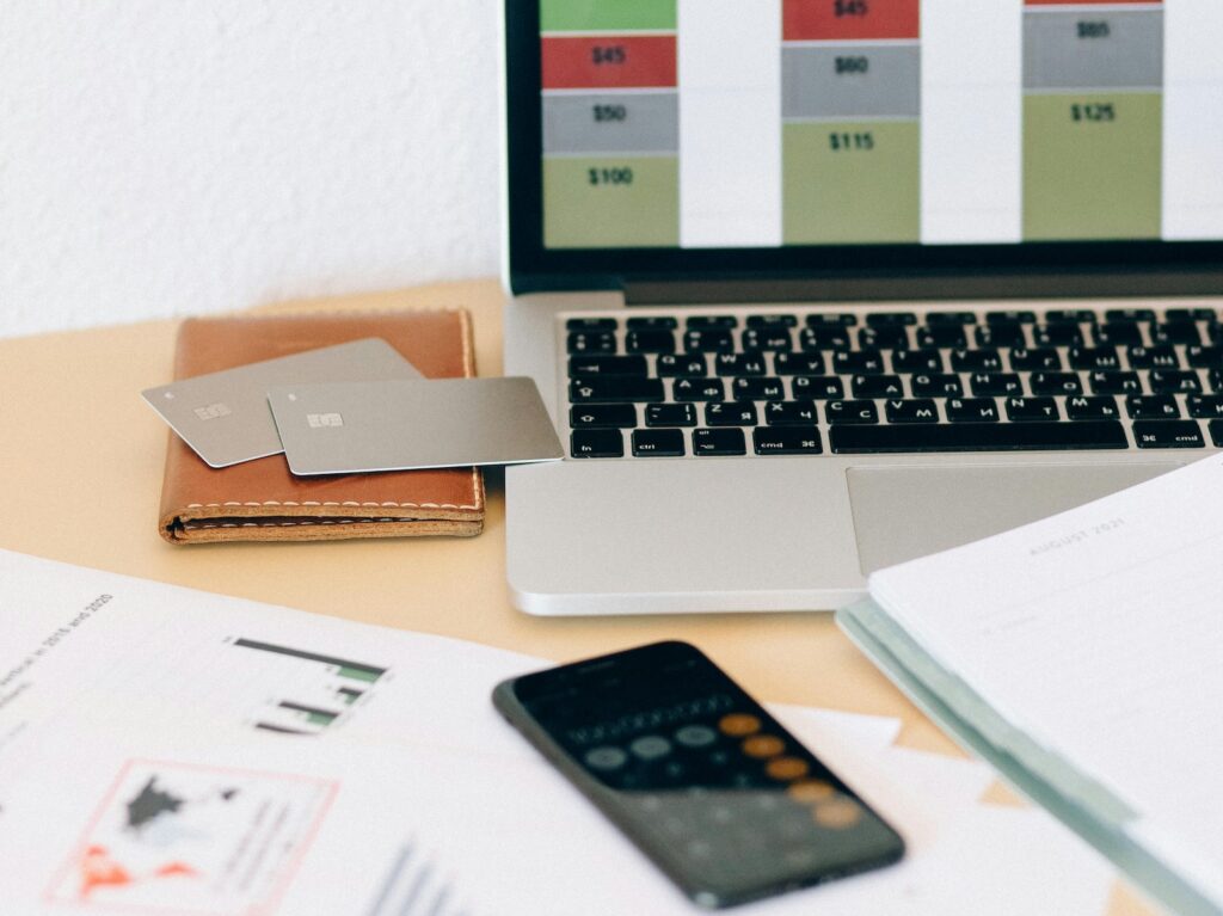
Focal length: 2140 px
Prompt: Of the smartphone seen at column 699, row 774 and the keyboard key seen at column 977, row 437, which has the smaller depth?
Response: Should be the smartphone.

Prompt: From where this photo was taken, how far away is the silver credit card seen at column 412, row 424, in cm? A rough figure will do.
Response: Estimated at 68 cm.

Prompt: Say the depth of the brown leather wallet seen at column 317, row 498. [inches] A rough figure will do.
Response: 25 in from the camera.

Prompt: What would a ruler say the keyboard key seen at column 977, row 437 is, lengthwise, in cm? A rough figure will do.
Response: About 9 cm, I think.

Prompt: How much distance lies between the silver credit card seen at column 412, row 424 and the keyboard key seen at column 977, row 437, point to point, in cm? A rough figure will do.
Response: Roughly 18 cm.

